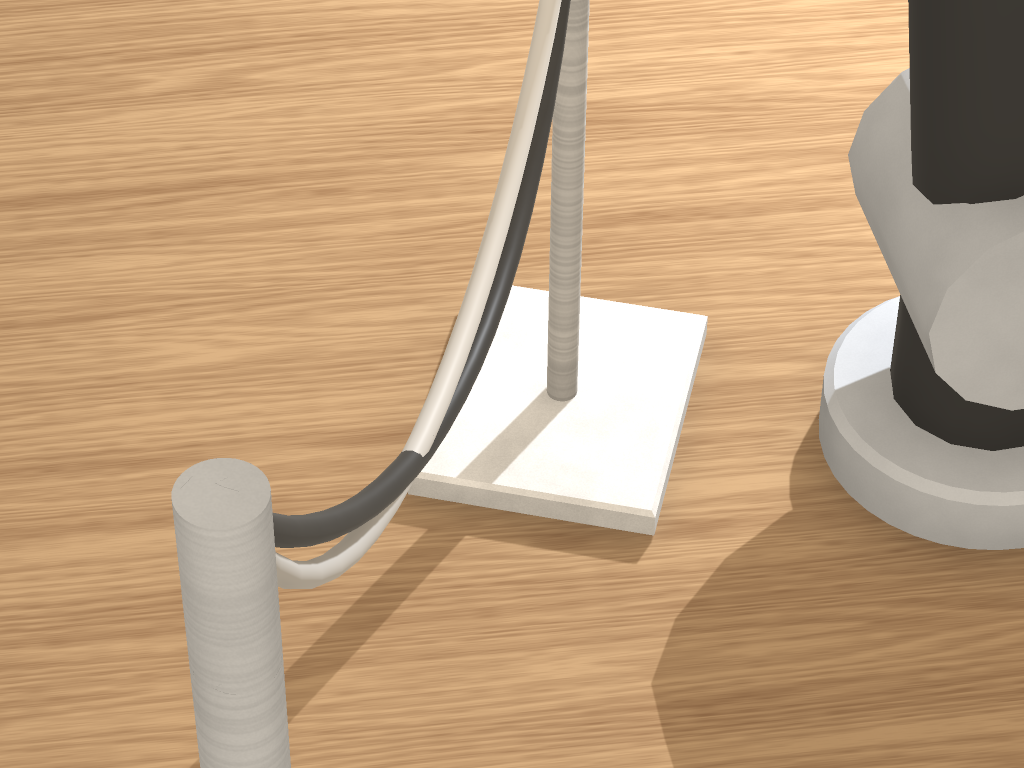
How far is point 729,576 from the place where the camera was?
4.005ft

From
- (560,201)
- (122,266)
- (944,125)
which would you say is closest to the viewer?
(944,125)

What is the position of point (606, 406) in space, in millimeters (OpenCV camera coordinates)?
(41, 10, 1272)

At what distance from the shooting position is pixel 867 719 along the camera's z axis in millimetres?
1166

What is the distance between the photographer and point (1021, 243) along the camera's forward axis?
112.0cm

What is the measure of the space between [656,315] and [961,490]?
177 millimetres

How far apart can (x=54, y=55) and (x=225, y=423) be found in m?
0.284

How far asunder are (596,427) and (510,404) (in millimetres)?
40

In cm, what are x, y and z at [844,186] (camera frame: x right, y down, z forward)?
(16.0, -9.5, 140.4)

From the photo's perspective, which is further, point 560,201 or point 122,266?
point 122,266

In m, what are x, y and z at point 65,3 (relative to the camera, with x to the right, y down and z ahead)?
(-0.231, -0.197, 1.505)

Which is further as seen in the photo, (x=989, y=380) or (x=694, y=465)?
(x=694, y=465)

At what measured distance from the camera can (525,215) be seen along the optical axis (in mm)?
1084

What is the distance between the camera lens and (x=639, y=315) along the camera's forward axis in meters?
1.314

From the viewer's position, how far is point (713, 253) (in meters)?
1.368

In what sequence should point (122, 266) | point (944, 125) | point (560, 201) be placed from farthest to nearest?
point (122, 266), point (560, 201), point (944, 125)

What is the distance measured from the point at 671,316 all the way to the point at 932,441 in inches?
5.75

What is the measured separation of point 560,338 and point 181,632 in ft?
0.673

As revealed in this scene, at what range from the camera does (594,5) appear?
1.507 meters

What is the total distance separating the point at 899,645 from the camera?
119.4 centimetres

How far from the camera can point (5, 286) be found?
1348mm

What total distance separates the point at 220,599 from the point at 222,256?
65.8cm
